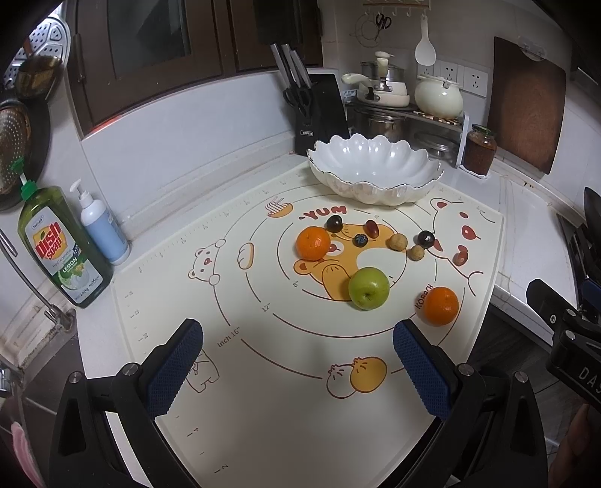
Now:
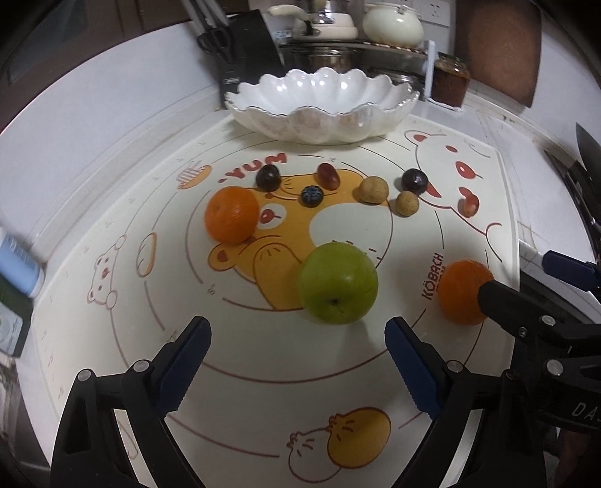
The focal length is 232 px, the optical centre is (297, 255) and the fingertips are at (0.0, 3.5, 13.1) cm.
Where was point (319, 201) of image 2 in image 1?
[365, 244]
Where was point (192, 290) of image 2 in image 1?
[282, 282]
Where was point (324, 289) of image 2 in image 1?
[362, 287]
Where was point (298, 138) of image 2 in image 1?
[355, 198]
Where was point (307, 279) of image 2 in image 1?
[353, 282]
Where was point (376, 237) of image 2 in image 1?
[394, 270]
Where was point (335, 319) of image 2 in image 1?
[365, 304]
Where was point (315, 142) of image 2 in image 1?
[367, 203]
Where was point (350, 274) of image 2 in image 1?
[376, 282]
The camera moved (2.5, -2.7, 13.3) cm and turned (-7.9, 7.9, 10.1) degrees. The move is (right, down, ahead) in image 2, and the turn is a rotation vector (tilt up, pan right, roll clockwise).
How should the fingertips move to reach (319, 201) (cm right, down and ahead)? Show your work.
Match in image 1: (365, 244)
Lens distortion: small
Corrected for the turn = (365, 244) rotated by (7.9, -7.9, -10.1) degrees = (327, 204)
Shift in x = 327 - 319 = 8 px, too small to triangulate
Estimated depth: about 20.5 cm
Right of the camera = (x - centre x) * depth / focal length = (319 - 297) * 20.5 / 232 = 1.9 cm
Down from the camera = (y - centre y) * depth / focal length = (201 - 255) * 20.5 / 232 = -4.8 cm
From the fingertips = (right, down, depth) - fingertips = (1.9, -4.8, 20.5) - (0.0, 3.5, 13.1) = (1.9, -8.3, 7.4) cm
Would the fingertips close on that exact spot? no
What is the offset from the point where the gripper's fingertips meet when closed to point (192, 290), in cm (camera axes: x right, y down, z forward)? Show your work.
Match in image 1: (282, 282)
Lens distortion: too large to triangulate
Estimated depth: about 17.1 cm
Right of the camera: about -8.5 cm
Down from the camera: about 2.9 cm
From the fingertips = (right, down, depth) - fingertips = (-8.5, 2.9, 17.1) - (0.0, 3.5, 13.1) = (-8.5, -0.6, 4.0) cm
Would the fingertips close on that exact spot? no
